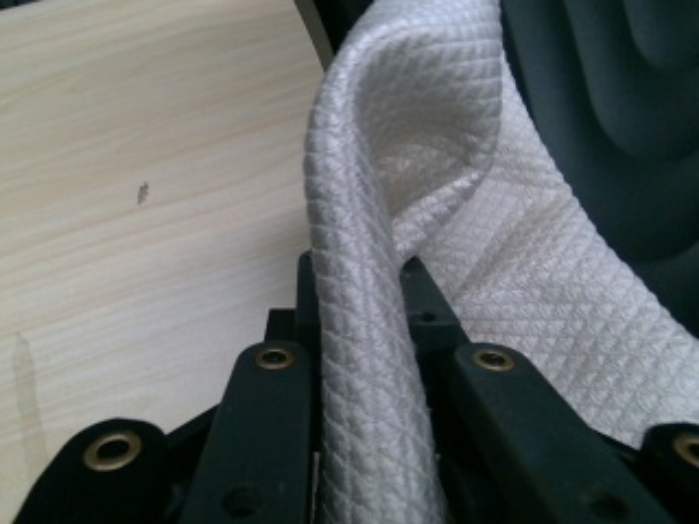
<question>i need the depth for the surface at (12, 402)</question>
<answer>21.9 cm</answer>
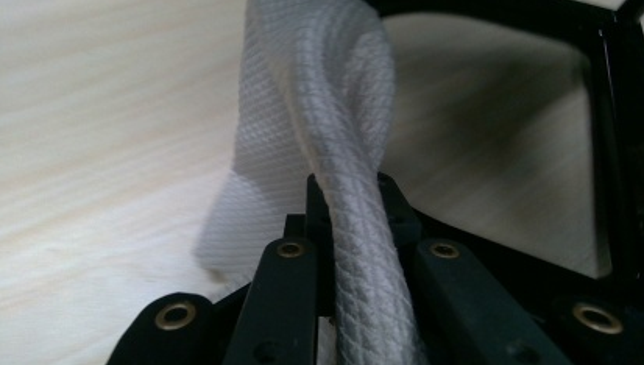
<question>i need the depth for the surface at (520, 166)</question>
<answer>18.2 cm</answer>
